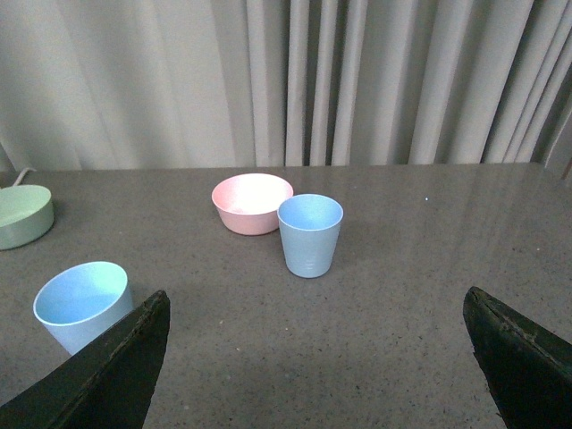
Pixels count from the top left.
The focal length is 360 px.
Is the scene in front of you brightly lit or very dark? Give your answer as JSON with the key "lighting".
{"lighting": "brightly lit"}
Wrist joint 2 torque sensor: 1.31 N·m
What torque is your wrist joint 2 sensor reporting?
My wrist joint 2 sensor is reporting a torque of 1.31 N·m.
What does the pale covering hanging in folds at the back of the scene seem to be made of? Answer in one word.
Fabric
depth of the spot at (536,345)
7 cm
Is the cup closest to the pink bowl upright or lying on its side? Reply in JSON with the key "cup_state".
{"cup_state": "upright"}
